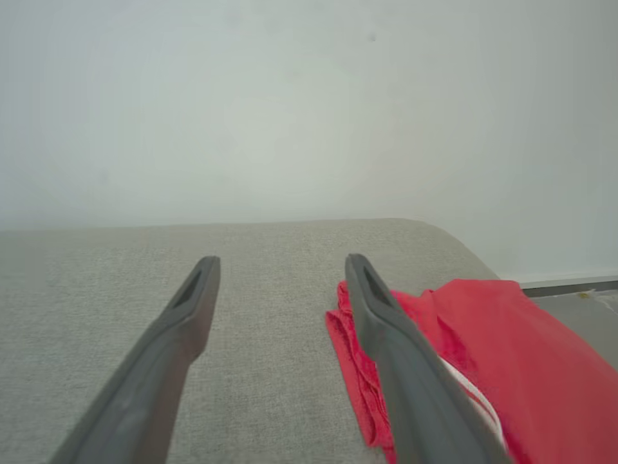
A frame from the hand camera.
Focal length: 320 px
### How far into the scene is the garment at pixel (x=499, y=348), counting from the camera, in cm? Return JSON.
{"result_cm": 21.1}

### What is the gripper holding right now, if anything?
The gripper doesn't appear to be holding anything, as its two fingers are apart with nothing gripped between them.

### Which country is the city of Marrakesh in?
Marrakesh is in Morocco.

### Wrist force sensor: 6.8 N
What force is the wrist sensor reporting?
The wrist sensor is reporting a force of 6.8 N.

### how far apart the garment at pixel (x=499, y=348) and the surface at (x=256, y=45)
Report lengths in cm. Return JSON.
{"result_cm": 42.0}

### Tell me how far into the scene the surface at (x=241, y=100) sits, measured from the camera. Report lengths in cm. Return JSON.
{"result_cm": 44.1}

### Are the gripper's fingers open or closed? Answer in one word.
Open

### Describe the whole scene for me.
Two dark gripper fingers reach in from the bottom of the view over a grey, fabric-like surface. A red piece of cloth with a white stripe or band lies on the right, partly behind one finger. A plain pale wall fills the background.

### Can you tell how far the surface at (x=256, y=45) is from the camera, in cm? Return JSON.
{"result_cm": 41.4}

